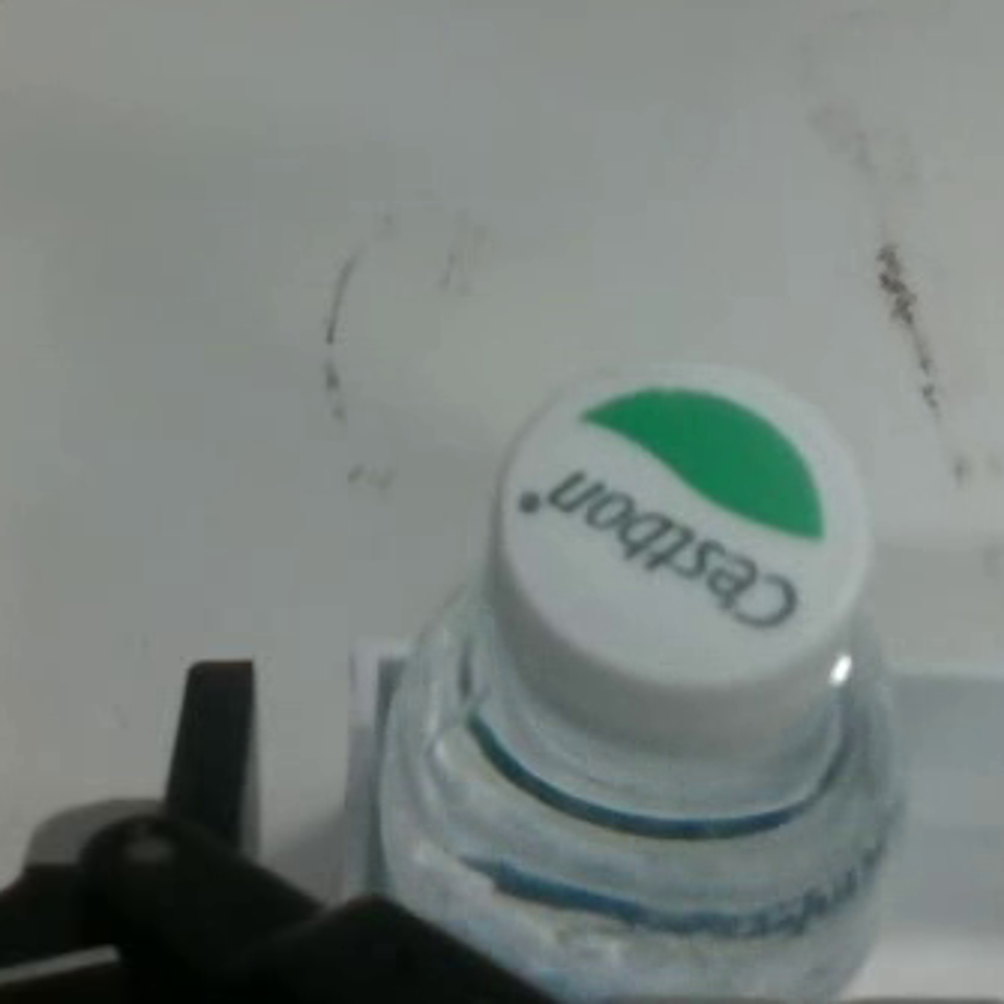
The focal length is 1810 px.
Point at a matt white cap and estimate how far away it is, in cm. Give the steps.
Position in the image: (684, 540)
Opposite edges: (647, 750), (711, 369)
Span in pixels = √((711 - 647)² + (750 - 369)²) = 386 px
True span ≈ 3.3 cm
Distance = focal length × true span / span in pixels = 1810 × 3.3 / 386 = 15.5 cm
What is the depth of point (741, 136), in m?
0.406
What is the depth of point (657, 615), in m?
0.146
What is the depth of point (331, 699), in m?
0.350
